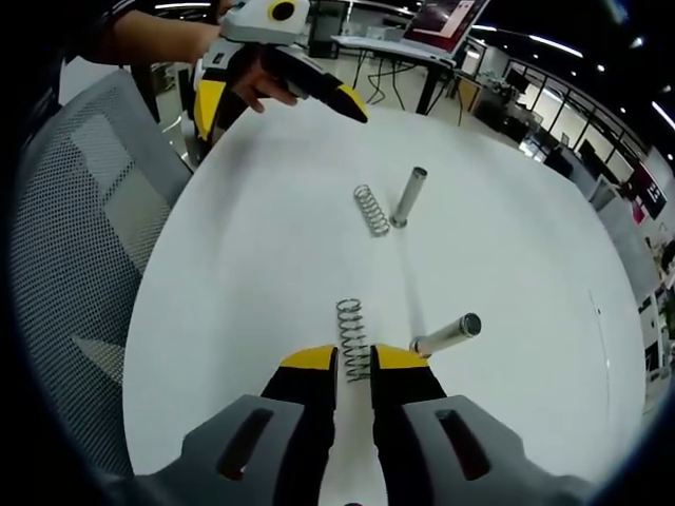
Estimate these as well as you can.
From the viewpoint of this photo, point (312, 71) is 16.8 cm away.
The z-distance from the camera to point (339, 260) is 16.6 cm.
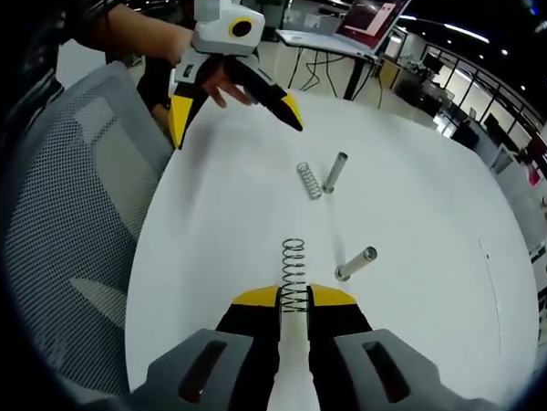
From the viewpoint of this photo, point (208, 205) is 21.2 cm away.
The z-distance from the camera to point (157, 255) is 16.9 cm.
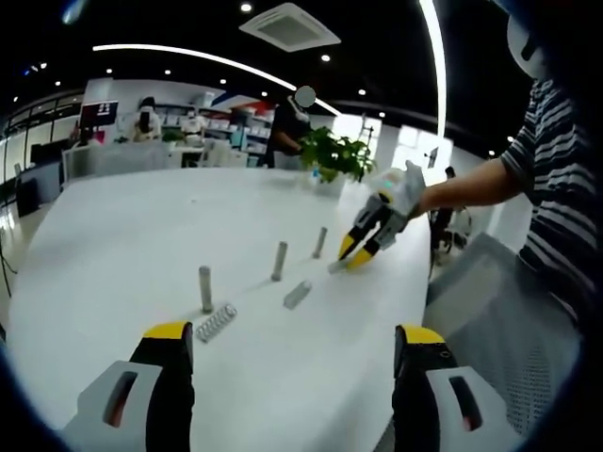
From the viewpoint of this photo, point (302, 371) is 15.6 cm away.
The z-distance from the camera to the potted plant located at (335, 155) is 86.3 cm.
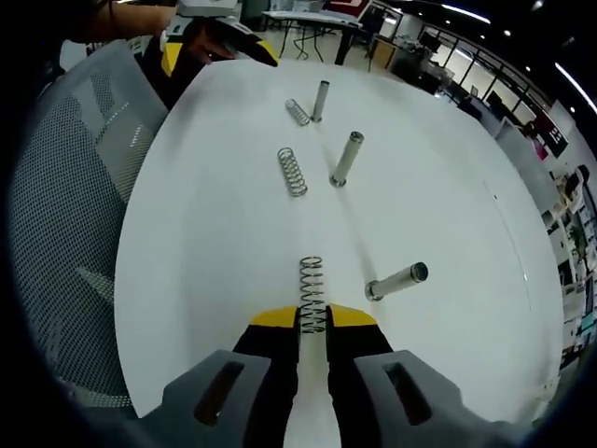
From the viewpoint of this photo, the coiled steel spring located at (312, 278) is 14.0 cm away.
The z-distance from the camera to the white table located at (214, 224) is 14.8 cm.
